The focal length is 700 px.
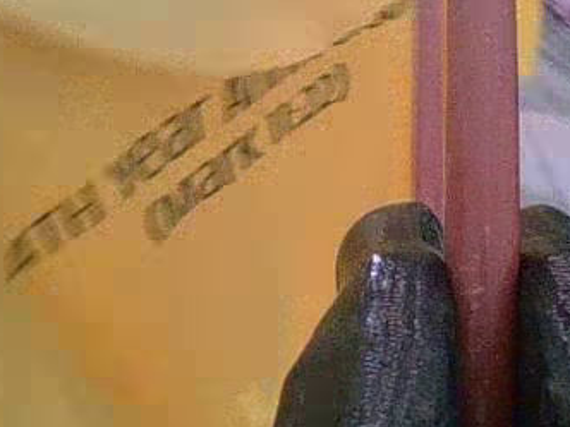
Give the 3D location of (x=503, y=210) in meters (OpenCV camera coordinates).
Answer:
(0.025, 0.000, 0.078)

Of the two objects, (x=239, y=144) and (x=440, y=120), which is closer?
(x=440, y=120)

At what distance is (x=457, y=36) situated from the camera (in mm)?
87

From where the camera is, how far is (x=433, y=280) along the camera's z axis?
6.9cm

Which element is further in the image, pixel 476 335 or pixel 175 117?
pixel 175 117

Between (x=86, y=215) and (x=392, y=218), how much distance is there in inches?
7.18

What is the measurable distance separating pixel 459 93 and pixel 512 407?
3.8 cm

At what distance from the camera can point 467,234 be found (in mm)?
76

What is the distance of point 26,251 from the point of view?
0.825 ft

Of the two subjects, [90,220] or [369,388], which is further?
[90,220]

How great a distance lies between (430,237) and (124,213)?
0.577 feet

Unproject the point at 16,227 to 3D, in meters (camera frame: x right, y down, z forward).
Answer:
(-0.089, 0.005, 0.249)

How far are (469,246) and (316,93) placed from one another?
0.502ft

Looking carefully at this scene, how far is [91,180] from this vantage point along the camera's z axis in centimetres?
23.8

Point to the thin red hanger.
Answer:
(466, 59)

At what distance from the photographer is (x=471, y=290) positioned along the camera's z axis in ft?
0.240

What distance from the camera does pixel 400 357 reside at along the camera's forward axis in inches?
2.36

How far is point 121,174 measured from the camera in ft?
0.768
